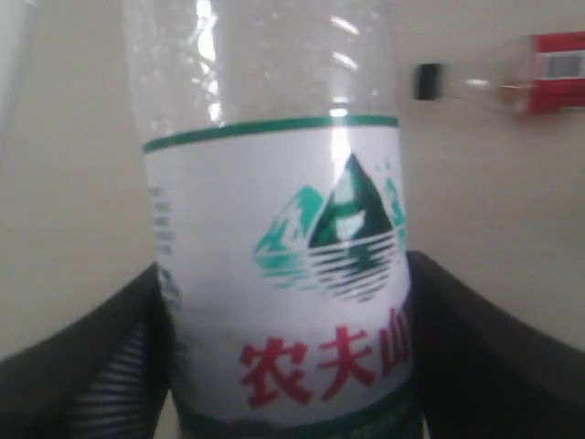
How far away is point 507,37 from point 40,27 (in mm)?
531

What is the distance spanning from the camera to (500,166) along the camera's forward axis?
0.383m

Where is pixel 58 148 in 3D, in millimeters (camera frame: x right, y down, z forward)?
(-256, -56, 501)

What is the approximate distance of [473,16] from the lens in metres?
0.423

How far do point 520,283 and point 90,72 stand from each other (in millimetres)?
490

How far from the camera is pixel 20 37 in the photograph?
560 mm

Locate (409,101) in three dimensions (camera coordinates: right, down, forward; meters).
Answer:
(0.110, -0.090, 0.418)

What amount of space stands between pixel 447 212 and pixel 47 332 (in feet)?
1.286

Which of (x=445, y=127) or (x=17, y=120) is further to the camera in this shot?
(x=17, y=120)

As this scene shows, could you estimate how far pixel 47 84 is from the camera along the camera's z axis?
531 mm

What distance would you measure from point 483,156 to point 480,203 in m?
0.041

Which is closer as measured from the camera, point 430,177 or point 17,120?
point 430,177

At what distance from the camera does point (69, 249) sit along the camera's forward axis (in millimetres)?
461

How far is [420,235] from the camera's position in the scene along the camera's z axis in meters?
0.386

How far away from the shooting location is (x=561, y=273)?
1.161 feet

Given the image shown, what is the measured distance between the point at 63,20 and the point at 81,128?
0.156m

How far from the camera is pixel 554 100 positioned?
1.121 feet

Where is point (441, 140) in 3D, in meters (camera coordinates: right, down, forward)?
(0.134, -0.052, 0.401)

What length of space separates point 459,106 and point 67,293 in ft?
1.352

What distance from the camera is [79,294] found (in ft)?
1.456

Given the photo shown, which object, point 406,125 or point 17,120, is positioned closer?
point 406,125
